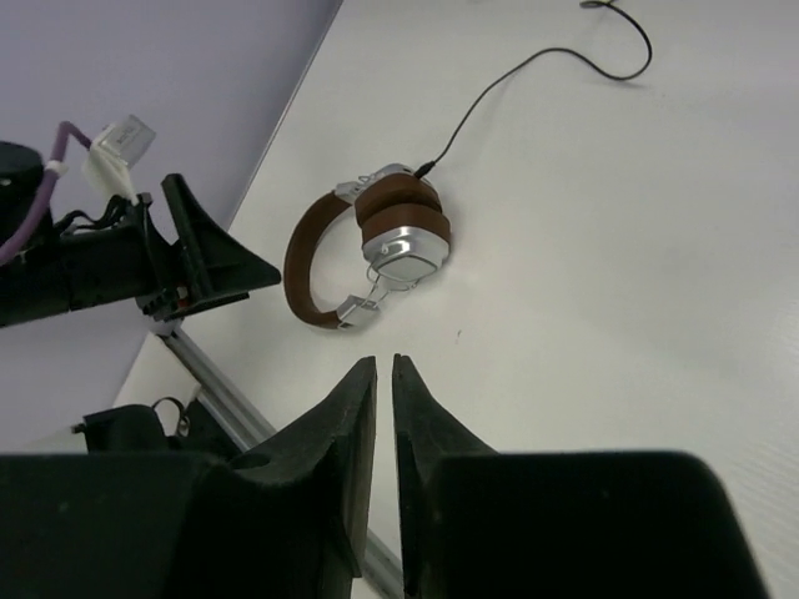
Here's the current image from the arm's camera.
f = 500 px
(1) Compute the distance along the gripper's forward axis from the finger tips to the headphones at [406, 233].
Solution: around 228 mm
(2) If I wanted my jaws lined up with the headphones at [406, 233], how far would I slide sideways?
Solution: right by 10 mm
